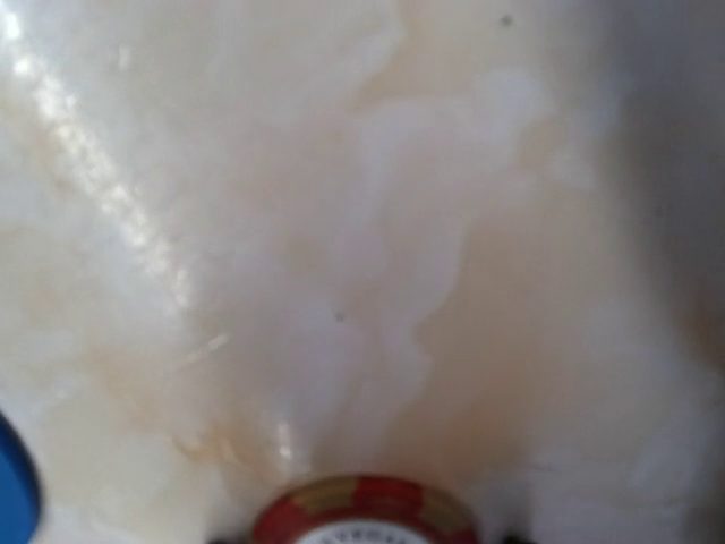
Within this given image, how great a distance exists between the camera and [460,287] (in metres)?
0.074

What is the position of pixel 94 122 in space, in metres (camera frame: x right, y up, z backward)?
(-0.032, 0.018, -0.067)

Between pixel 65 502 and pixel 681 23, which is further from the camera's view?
pixel 65 502

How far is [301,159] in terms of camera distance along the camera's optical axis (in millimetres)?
68

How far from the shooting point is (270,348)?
7.8 cm

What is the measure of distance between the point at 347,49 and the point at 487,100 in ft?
0.057

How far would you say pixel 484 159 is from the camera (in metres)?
0.068

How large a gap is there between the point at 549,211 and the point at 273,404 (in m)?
0.046

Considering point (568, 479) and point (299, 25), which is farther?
point (568, 479)

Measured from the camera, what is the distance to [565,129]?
6.7 cm

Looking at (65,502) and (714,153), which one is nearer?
(714,153)

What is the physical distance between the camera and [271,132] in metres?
0.067

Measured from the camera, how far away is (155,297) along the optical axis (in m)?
0.075

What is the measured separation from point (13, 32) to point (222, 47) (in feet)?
0.090

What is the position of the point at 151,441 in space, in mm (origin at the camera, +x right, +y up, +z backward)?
(-31, -26, -84)

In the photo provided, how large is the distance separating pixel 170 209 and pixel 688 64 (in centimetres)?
6.7

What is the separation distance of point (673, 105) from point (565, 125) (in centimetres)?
1.5

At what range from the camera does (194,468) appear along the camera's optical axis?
0.086 m

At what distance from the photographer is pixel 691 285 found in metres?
0.074

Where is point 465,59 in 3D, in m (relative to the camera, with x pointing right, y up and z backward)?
(0.012, 0.025, -0.064)
